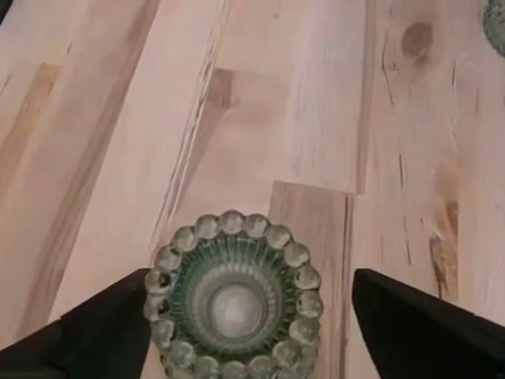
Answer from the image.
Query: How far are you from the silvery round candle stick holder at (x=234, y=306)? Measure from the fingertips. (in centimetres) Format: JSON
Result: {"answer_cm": 1.0}
